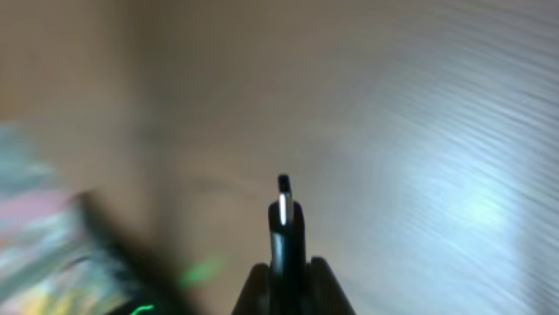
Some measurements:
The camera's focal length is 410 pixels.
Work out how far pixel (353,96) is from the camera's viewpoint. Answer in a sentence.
From the lens, pixel (353,96) is about 8.1 in away.

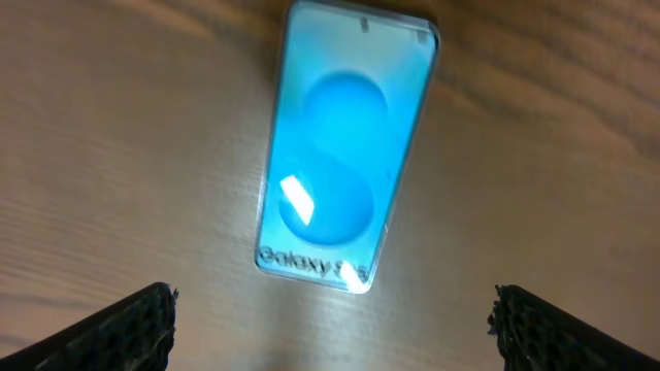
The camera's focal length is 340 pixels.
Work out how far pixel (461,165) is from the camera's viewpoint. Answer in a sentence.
From the lens, pixel (461,165) is about 7.0 in away.

